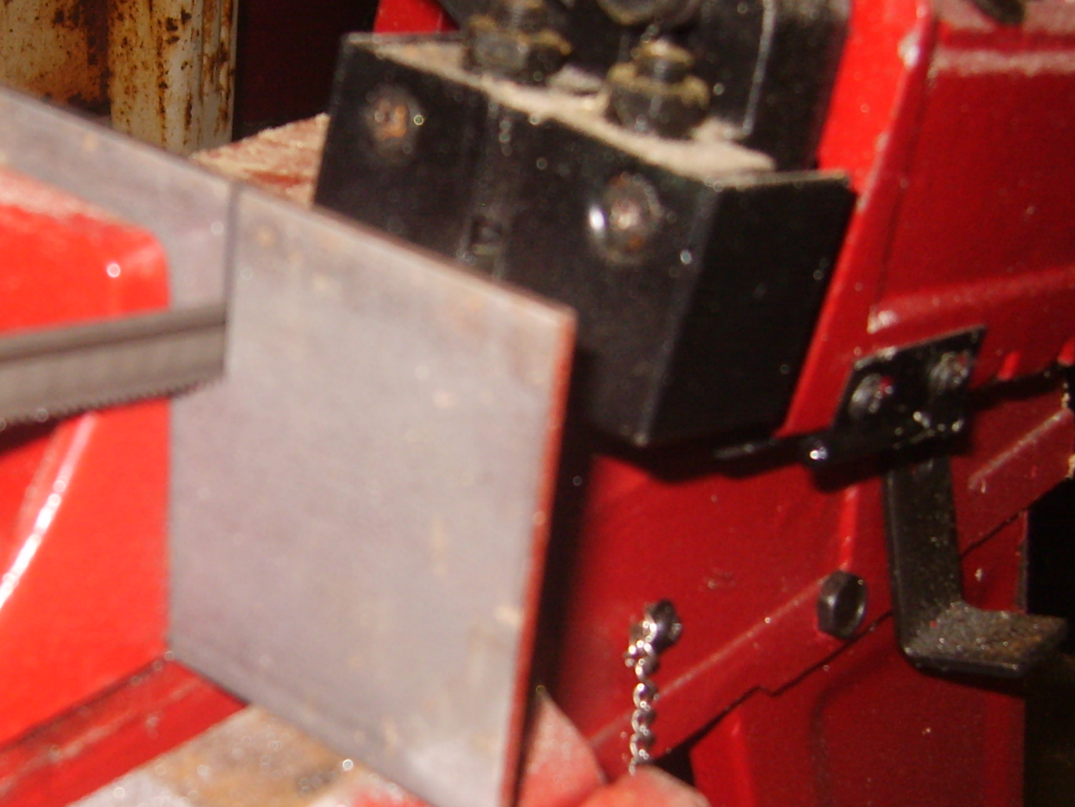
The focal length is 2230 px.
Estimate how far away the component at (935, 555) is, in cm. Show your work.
Endpoints: (886, 472), (1028, 674)
Actual size: about 4.6 cm
Apparent size = sqrt((1028 - 886)^2 + (674 - 472)^2) = 247 px
Distance = focal length * actual size / apparent size = 2230 * 4.6 / 247 = 41.5 cm
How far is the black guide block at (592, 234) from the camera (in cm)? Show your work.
Endpoints: (323, 144), (814, 327)
Actual size: about 8.2 cm
Apparent size = sqrt((814 - 323)^2 + (327 - 144)^2) = 524 px
Distance = focal length * actual size / apparent size = 2230 * 8.2 / 524 = 34.9 cm
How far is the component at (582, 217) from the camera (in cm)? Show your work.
Endpoints: (321, 153), (812, 332)
Actual size: about 8.1 cm
Apparent size = sqrt((812 - 321)^2 + (332 - 153)^2) = 523 px
Distance = focal length * actual size / apparent size = 2230 * 8.1 / 523 = 34.5 cm
